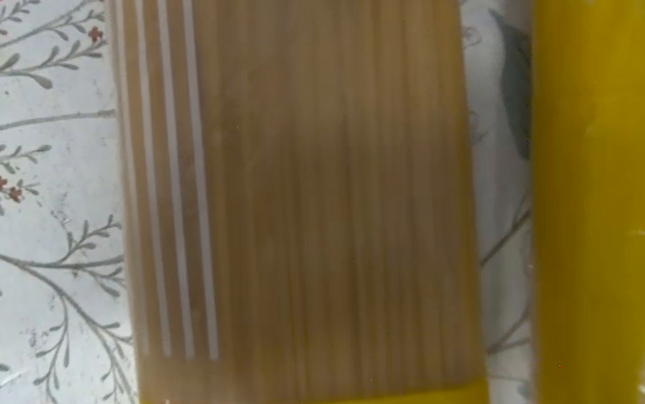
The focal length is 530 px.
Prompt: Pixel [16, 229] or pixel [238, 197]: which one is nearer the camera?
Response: Pixel [238, 197].

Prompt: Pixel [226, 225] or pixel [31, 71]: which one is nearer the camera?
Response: Pixel [226, 225].

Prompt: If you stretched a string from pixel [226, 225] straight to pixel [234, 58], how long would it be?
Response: 34 mm.

